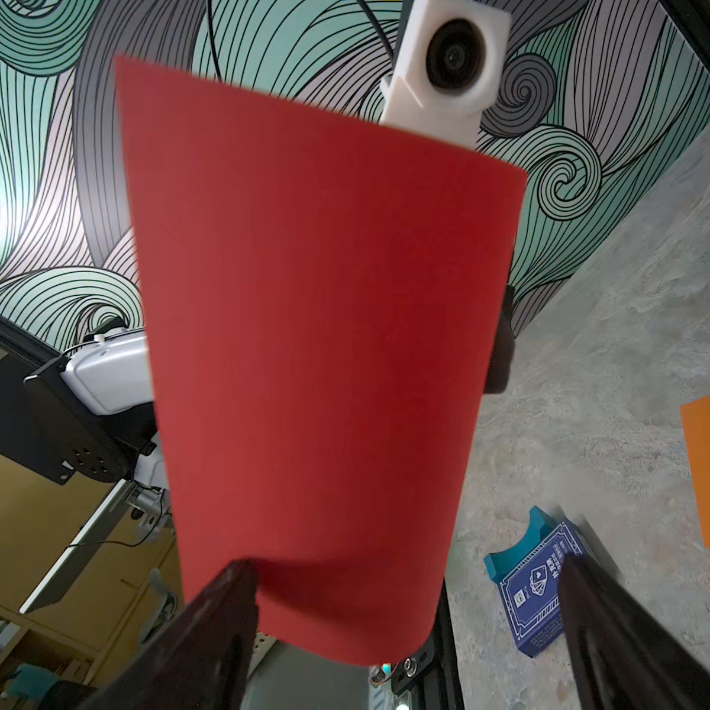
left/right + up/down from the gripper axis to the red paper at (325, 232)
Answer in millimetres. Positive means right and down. (-13, -74)
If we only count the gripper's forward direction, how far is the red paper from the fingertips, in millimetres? 6
